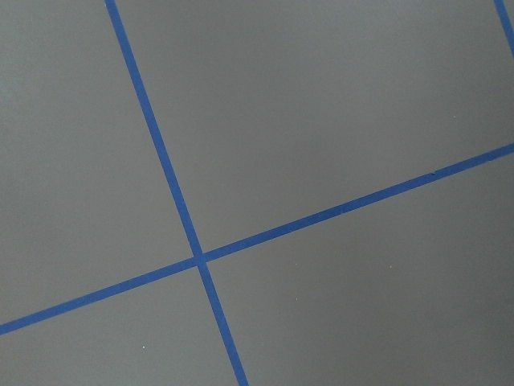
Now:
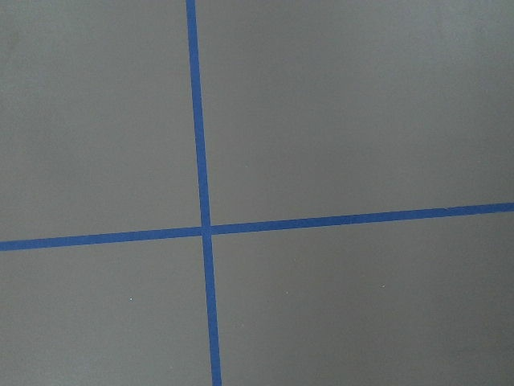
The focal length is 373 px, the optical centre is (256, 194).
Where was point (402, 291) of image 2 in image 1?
[411, 266]
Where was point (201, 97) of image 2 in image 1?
[157, 127]
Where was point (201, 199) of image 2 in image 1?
[186, 229]
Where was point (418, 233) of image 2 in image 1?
[411, 205]
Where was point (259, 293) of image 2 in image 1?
[269, 307]
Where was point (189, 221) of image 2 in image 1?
[180, 254]
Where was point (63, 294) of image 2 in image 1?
[75, 361]
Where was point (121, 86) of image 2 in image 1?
[74, 137]
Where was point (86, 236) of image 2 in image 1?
[81, 298]
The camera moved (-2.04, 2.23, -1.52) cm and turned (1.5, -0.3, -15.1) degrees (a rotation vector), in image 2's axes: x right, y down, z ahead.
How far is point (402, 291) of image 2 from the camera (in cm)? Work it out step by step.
Same point in image 1: (411, 266)
Lens distortion: small
With the camera's turn undone = (411, 266) rotated by (-1.5, 0.3, 15.1) degrees = (389, 315)
Disparity in y = 315 − 291 = 24 px
Pixels from centre = 315 − 194 = 121 px
Depth = (focal length × move down − pixels from centre × move ahead) / disparity = (373 × 2.23 − 121 × (-1.52)) / 24 = (831.79 − (-183.92)) / 24 = 1015.71 / 24 = 42.3 cm
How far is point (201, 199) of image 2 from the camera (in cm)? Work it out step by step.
Same point in image 1: (186, 229)
Lens distortion: small
With the camera's turn undone = (186, 229) rotated by (-1.5, 0.3, 15.1) degrees = (180, 219)
Disparity in x = 180 − 201 = -21 px
Pixels from centre = 180 − 256 = -76 px
Depth = (focal length × move right − pixels from centre × move ahead) / disparity = (373 × (-2.04) − (-76) × (-1.52)) / (-21) = (-760.92 − 115.52) / (-21) = -876.44 / (-21) = 41.7 cm
